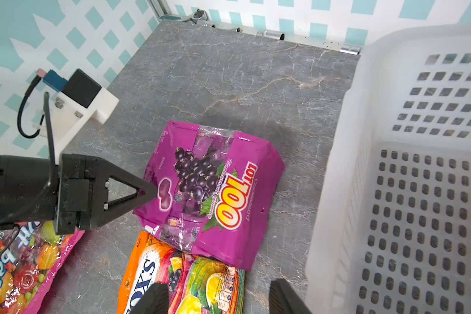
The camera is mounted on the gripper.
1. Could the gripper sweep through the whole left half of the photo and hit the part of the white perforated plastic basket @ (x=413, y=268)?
No.
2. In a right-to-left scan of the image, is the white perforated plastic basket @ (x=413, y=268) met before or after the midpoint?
Before.
